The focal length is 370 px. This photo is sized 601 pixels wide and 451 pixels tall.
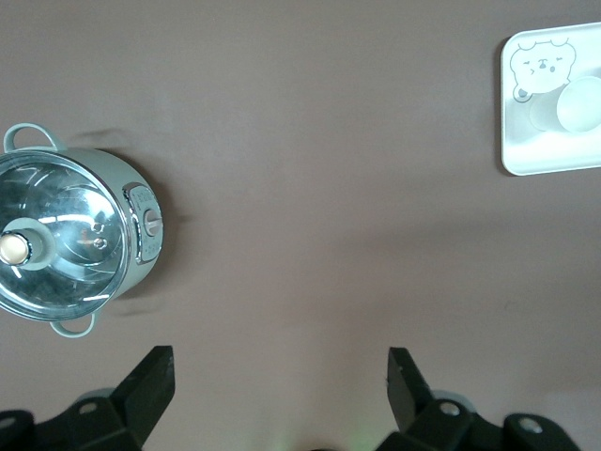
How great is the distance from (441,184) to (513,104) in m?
0.167

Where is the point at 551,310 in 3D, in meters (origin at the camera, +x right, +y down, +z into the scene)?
(0.452, 0.147, 0.656)

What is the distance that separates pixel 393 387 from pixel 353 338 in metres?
0.549

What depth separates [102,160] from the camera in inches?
20.93

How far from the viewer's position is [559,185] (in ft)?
2.013

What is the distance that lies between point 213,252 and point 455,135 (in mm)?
456

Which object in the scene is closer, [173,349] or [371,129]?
[371,129]

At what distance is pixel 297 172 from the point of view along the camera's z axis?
0.613 meters

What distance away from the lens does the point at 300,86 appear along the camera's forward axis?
58.7 centimetres

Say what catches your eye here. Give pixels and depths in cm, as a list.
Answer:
- tray (535, 155): 59.9 cm
- cup (581, 105): 49.6 cm

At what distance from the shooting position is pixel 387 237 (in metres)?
0.633

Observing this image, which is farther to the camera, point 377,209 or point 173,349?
point 173,349

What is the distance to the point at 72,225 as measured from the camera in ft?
1.849

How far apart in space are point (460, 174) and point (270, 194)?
0.322m

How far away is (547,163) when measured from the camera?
23.65 inches

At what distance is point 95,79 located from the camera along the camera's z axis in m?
0.586

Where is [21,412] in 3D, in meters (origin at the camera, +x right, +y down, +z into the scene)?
(-0.080, 0.052, 0.103)

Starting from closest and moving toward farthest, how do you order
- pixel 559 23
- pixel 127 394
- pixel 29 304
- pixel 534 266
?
pixel 127 394 < pixel 29 304 < pixel 559 23 < pixel 534 266
